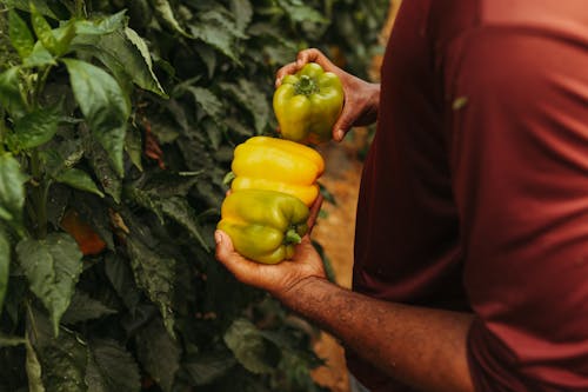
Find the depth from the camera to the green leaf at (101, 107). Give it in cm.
99.0 centimeters.
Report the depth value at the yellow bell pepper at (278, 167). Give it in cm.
127.8 centimeters.
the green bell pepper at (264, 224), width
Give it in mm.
77 millimeters.
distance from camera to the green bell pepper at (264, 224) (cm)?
122.6 centimeters.
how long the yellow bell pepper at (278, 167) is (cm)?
9.9 centimeters.
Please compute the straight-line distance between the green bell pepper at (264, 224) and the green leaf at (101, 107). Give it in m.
0.292 meters.
